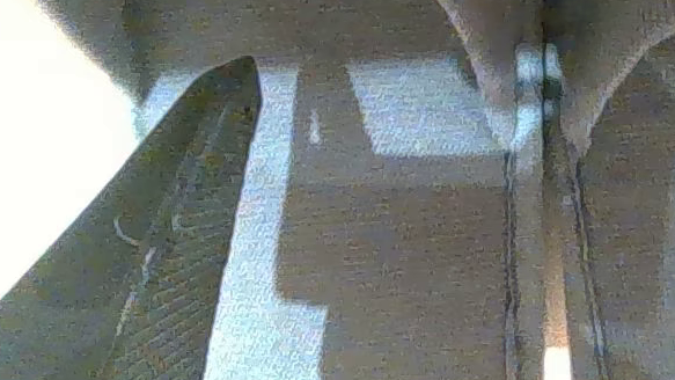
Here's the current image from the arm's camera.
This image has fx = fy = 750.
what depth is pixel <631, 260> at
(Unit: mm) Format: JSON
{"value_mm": 160}
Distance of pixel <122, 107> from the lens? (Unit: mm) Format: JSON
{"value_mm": 173}
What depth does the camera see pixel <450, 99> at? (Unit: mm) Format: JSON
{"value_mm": 163}
